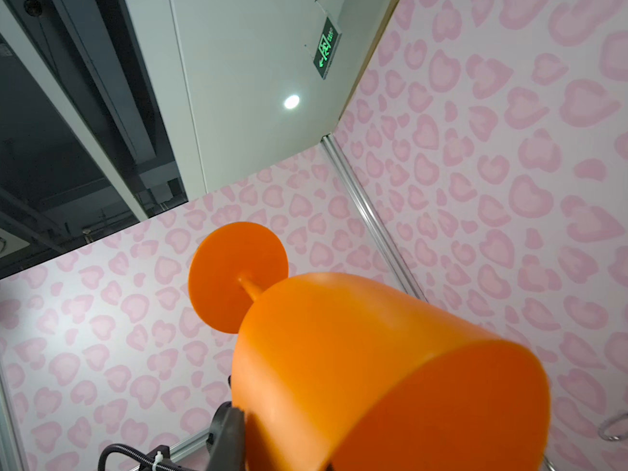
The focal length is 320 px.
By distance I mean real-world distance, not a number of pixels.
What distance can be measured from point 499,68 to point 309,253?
0.568 metres

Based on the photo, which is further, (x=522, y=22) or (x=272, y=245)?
(x=522, y=22)

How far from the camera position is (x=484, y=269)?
2.438 ft

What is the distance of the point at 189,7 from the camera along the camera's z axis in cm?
161.1

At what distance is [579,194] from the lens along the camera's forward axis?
1.791 feet

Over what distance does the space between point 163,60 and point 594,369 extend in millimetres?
2105

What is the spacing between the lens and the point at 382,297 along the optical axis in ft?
0.313

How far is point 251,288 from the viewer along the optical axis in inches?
8.23

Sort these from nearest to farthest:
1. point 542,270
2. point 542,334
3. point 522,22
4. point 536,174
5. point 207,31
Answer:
point 522,22 → point 536,174 → point 542,270 → point 542,334 → point 207,31

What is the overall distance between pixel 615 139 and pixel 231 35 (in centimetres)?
192.8

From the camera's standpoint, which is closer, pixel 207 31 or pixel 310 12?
pixel 207 31

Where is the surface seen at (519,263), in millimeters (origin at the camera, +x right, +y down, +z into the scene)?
(378, 52, 671)

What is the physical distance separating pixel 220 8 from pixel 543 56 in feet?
5.627

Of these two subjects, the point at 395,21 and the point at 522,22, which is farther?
the point at 395,21

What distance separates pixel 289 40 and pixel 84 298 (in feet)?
6.586

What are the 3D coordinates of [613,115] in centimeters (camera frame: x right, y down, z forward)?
(37.8, -14.3, 48.2)

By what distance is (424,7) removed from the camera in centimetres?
64.7

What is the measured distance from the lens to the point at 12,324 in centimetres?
69.4

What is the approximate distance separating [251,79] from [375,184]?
170.6 cm

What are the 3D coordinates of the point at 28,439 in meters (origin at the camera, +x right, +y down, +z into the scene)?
(-0.648, 0.436, 0.636)

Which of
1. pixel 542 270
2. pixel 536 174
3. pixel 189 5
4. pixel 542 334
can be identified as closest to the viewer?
pixel 536 174

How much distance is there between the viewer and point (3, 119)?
2245mm

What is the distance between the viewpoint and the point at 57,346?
2.329ft
